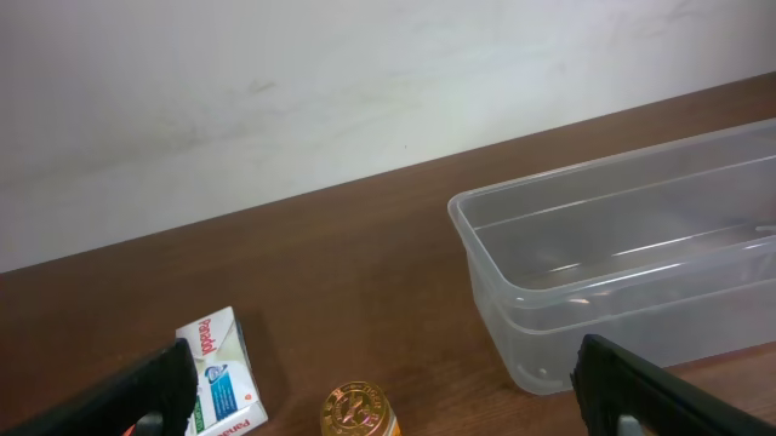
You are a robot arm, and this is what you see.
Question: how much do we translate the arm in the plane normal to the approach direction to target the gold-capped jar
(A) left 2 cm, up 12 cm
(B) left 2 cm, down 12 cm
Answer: (B) left 2 cm, down 12 cm

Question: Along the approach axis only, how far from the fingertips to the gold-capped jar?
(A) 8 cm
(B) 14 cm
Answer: (A) 8 cm

